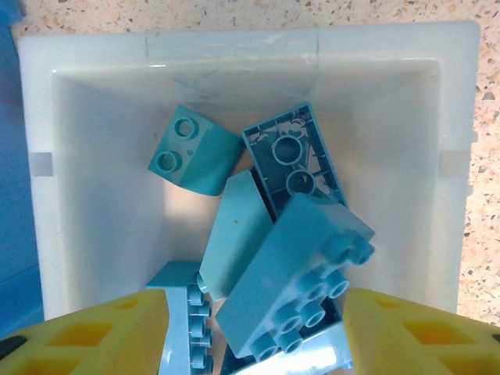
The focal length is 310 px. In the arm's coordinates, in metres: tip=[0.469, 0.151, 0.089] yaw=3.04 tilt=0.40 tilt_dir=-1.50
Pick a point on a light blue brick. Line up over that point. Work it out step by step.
Light blue brick: pixel (244, 223)
Going straight down, the gripper lands at: (258, 284)
Gap right in the picture ≈ -0.007 m
Gap up in the picture ≈ 0.018 m
Picture right, in the arm's axes = (cos(yaw), sin(yaw)) = (cos(3.04), sin(3.04)) = (-0.995, 0.101)
Picture up, in the arm's axes = (-sin(yaw), cos(yaw)) = (-0.101, -0.995)
Move = gap right · picture right + gap up · picture up = -0.007 · (-0.995, 0.101) + 0.018 · (-0.101, -0.995) = (0.005, -0.019) m
Target = tip + move = (0.469, 0.151) + (0.005, -0.019) = (0.474, 0.132) m
Length of the move = √(0.005² + (-0.019)²) = 0.01965 m
Lined up before moving (within 0.02 m)? 0.01965 < 0.02, so yes
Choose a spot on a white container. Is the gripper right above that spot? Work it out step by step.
White container: pixel (387, 89)
Going straight down, the gripper lands at: (258, 284)
Gap right in the picture ≈ 0.042 m
Gap up in the picture ≈ 0.066 m
Picture right, in the arm's axes = (cos(yaw), sin(yaw)) = (cos(3.04), sin(3.04)) = (-0.995, 0.101)
Picture up, in the arm's axes = (-sin(yaw), cos(yaw)) = (-0.101, -0.995)
Move = gap right · picture right + gap up · picture up = 0.042 · (-0.995, 0.101) + 0.066 · (-0.101, -0.995) = (-0.048, -0.061) m
Target = tip + move = (0.469, 0.151) + (-0.048, -0.061) = (0.421, 0.090) m
Length of the move = √((-0.048)² + (-0.061)²) = 0.078 m
Lined up (within 0.02 m)? 0.078 ≥ 0.02, so no
